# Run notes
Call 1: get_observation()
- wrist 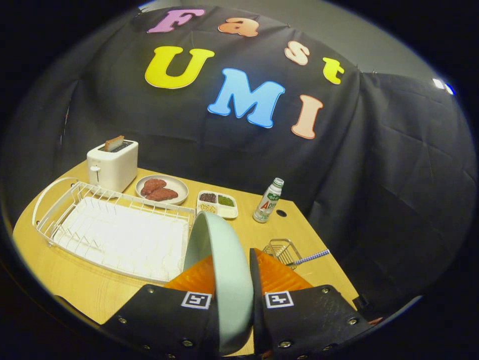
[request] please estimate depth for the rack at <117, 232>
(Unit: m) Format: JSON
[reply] {"answer_m": 0.320}
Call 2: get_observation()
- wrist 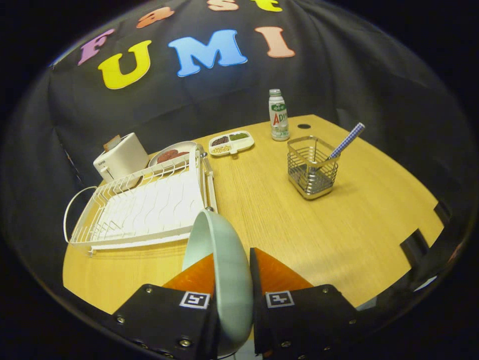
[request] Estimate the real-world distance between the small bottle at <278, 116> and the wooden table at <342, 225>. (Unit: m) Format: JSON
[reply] {"answer_m": 0.395}
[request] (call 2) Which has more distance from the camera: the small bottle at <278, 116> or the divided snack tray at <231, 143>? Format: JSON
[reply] {"answer": "divided snack tray"}
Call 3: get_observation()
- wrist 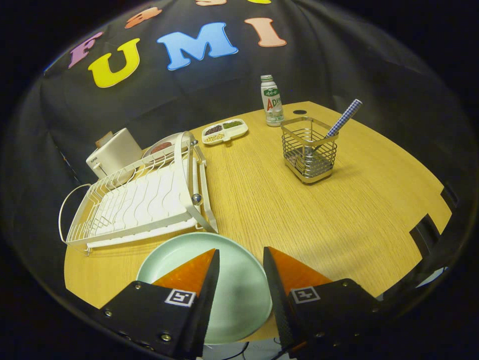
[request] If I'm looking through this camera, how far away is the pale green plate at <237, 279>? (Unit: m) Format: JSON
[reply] {"answer_m": 0.161}
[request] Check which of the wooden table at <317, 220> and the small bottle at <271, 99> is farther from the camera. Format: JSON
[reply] {"answer": "small bottle"}
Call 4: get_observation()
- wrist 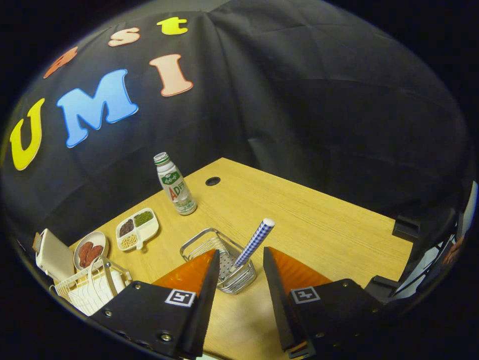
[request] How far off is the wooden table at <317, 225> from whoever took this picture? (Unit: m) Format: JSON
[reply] {"answer_m": 0.306}
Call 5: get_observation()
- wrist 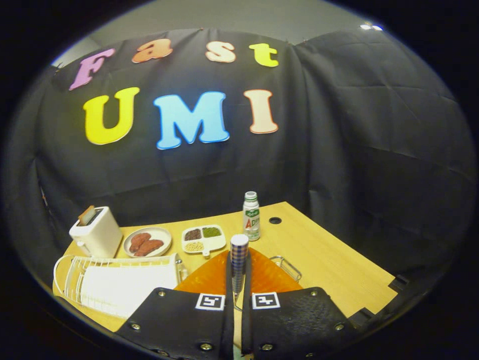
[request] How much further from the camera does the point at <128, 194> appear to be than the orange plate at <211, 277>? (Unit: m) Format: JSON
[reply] {"answer_m": 0.579}
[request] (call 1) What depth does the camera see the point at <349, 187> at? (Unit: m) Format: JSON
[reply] {"answer_m": 0.847}
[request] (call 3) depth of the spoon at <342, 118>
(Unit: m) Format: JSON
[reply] {"answer_m": 0.193}
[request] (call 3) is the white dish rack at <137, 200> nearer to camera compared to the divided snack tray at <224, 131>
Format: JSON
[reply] {"answer": true}
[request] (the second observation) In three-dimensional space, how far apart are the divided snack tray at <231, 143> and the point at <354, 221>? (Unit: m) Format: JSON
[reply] {"answer_m": 0.453}
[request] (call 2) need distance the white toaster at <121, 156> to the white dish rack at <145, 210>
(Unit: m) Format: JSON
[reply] {"answer_m": 0.230}
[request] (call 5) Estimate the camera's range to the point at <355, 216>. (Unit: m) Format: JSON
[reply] {"answer_m": 0.722}
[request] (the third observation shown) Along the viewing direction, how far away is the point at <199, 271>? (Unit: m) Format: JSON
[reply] {"answer_m": 0.095}
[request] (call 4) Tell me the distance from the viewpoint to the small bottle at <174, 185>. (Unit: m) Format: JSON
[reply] {"answer_m": 0.372}
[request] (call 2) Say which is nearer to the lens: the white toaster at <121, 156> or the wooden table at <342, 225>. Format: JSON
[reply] {"answer": "wooden table"}
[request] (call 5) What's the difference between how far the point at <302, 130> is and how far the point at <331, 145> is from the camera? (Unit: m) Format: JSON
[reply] {"answer_m": 0.138}
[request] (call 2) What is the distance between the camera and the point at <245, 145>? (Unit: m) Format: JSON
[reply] {"answer_m": 0.516}
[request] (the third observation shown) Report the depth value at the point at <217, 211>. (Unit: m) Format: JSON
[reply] {"answer_m": 0.272}
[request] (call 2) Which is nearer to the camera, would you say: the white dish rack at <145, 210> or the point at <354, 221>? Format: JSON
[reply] {"answer": "point at <354, 221>"}
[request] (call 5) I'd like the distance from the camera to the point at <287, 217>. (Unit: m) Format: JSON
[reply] {"answer_m": 0.674}
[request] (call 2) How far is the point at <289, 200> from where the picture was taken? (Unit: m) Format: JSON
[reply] {"answer_m": 0.300}
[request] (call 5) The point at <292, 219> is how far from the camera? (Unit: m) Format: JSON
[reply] {"answer_m": 0.657}
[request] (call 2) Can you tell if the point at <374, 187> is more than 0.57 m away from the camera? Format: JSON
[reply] {"answer": false}
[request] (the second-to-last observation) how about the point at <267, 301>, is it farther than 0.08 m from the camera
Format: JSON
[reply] {"answer": true}
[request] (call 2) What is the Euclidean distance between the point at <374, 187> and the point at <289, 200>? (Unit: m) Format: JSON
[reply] {"answer_m": 0.205}
